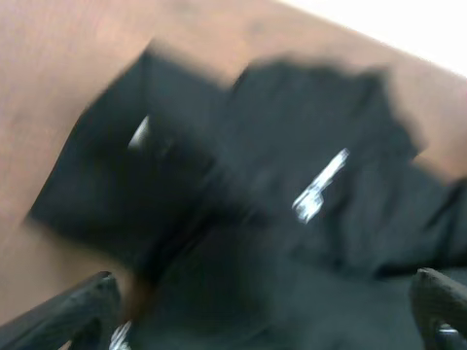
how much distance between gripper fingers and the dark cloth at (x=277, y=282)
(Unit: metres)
0.154m
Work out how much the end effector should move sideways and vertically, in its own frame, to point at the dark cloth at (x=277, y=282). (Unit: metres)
right: 0.009m, down: 0.107m
